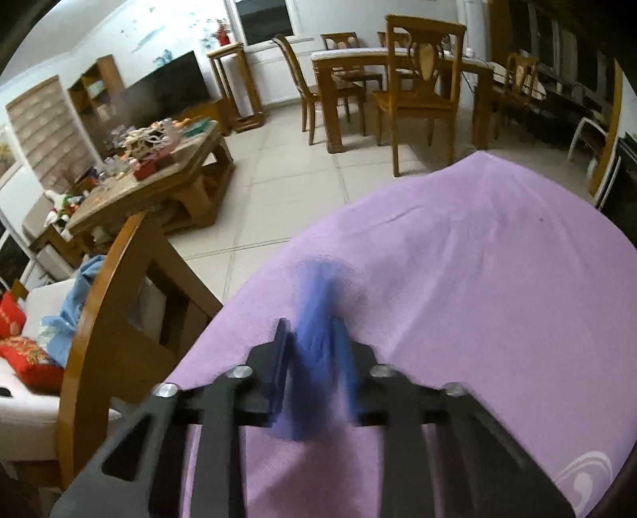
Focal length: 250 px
Camera distance of the blue wrapper near (317, 319) in meters? Round it.
0.1 m
i need the depth for the cluttered coffee table near (159, 175)
Report lengths in meters. Round it.
1.1 m
The spot at (148, 93) is how far from the camera in meters? Round it.
2.0 m
Which object, the spot at (284, 125) or the purple tablecloth near (478, 279), has more distance to the camera?
The spot at (284, 125)
Give me the depth of the spot at (231, 124). Report lengths in meters. Round it.
2.5 m
In this picture, how far from the camera is the spot at (266, 118) in meters? Round it.
2.7 m
The cluttered coffee table near (159, 175) to the purple tablecloth near (478, 279), how far in meters? Round it.
1.5 m
I need to know which is nearer the camera, the spot at (234, 218) or the spot at (386, 411).
The spot at (386, 411)
